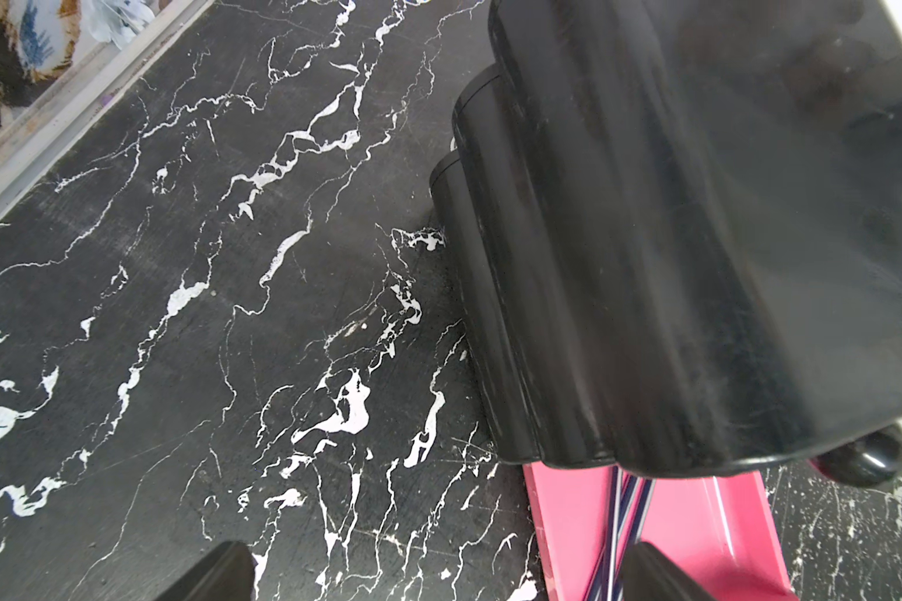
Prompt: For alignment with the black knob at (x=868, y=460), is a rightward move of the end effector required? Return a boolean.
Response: true

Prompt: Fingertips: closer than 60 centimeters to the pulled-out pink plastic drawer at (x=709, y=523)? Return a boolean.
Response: true

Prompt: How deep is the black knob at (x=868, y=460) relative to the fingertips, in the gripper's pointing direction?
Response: around 4.9 centimeters

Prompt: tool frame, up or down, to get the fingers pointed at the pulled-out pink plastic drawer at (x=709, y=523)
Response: down

